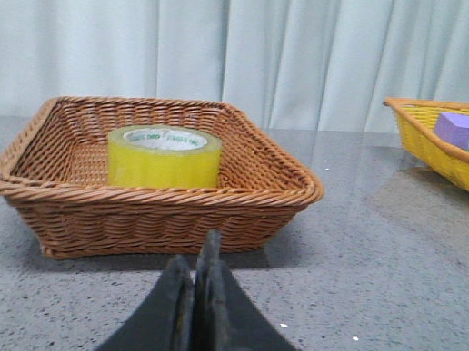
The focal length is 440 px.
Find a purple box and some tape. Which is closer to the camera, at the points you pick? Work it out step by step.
Purple box: at (455, 128), depth: about 56.5 cm
Tape: at (158, 155), depth: about 38.3 cm
Compare the depths: 38.3 < 56.5
Answer: tape
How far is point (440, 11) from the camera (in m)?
0.803
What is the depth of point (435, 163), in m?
0.567
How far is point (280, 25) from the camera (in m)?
0.752
